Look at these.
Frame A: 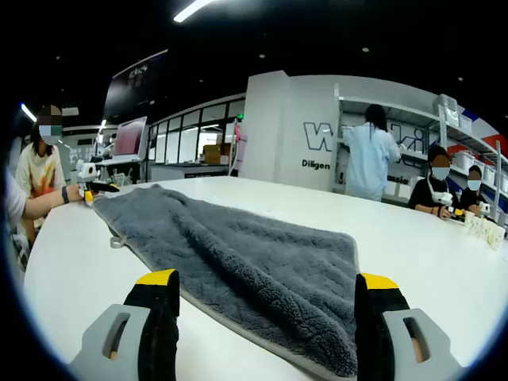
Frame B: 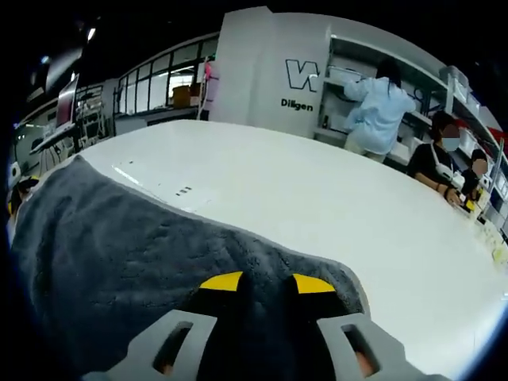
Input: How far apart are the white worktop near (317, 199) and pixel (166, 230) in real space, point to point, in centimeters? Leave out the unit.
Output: 20.4
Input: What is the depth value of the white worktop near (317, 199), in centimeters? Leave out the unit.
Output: 24.5
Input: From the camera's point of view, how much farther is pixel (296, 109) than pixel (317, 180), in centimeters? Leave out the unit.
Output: 175.0
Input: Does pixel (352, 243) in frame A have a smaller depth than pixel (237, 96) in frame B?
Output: Yes.
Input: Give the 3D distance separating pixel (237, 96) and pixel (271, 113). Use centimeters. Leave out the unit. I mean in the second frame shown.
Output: 56.5
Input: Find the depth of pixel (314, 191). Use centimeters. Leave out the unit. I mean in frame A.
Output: 88.6
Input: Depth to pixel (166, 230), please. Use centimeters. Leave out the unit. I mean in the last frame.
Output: 13.3
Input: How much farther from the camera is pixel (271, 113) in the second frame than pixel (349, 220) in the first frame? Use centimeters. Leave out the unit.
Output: 177.4
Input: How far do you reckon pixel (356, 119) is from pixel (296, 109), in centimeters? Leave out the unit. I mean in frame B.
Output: 110.2
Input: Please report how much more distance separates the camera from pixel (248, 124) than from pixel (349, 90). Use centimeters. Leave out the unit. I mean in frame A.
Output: 69.3
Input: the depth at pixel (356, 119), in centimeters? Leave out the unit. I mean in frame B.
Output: 116.3
